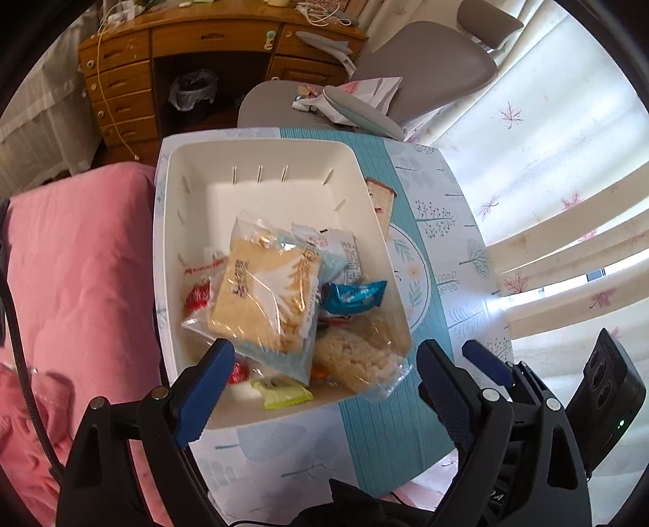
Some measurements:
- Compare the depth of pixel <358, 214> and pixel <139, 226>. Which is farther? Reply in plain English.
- Of pixel <358, 214> and pixel <139, 226>, the one sitting further away is pixel <139, 226>.
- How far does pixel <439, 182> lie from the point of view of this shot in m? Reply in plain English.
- Seen from the camera, pixel <439, 182> lies at a depth of 0.539 metres.
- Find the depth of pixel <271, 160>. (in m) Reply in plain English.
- Pixel <271, 160> is at a depth of 0.333 metres.
